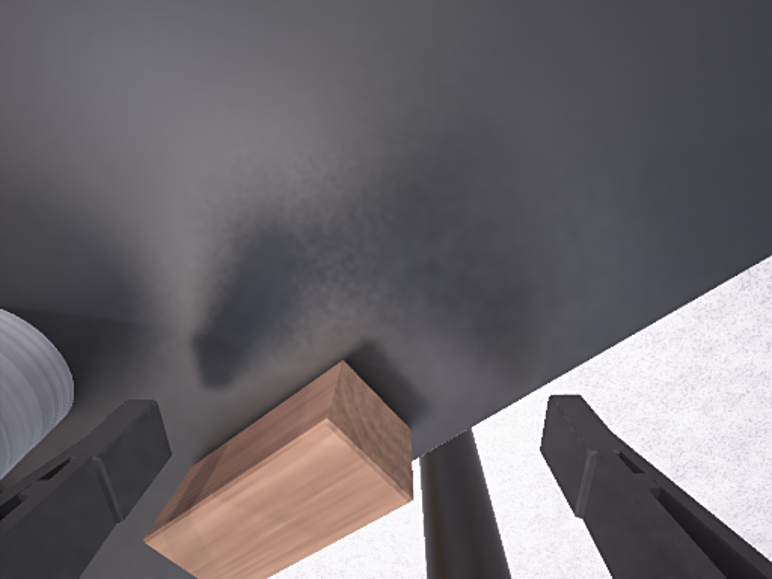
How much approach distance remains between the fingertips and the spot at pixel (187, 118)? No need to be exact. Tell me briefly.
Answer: Looks like 20 mm.
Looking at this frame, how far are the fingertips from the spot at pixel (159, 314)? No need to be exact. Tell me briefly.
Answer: Around 70 mm, I'd say.
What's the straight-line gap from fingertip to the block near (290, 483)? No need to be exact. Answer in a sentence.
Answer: I estimate 22 mm.
